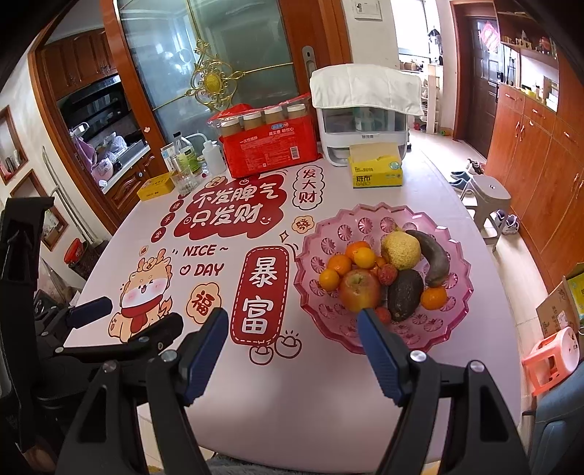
The dark elongated fruit at [433, 258] and pixel [430, 113]: which one is nearer to the camera? dark elongated fruit at [433, 258]
So how far away from us is the red apple at [360, 291] in this picture (millimeters)? Leave out the unit. 293
Give me the range from the camera to the dark avocado at [404, 294]. Report lengths in millimeters. Leave out the unit. 285
I'm trying to tell which is farther from the camera, pixel [160, 398] or the yellow pear at [400, 250]. yellow pear at [400, 250]
Depth comparison between the pink scalloped fruit bowl at [365, 223] and pixel [238, 210]: which is farther? pixel [238, 210]
Estimate, in the real 3D scene, the distance from the red apple at [360, 291] to the dark elongated fruit at [433, 258]. Report lengths in millimeters. Leave out the unit. 129
camera to pixel [142, 170] distance pls
Report lengths in millimeters. Leave out the unit. 1518
How far away from the viewer does pixel [381, 312] sit (millimeters)? Leave out the unit. 287
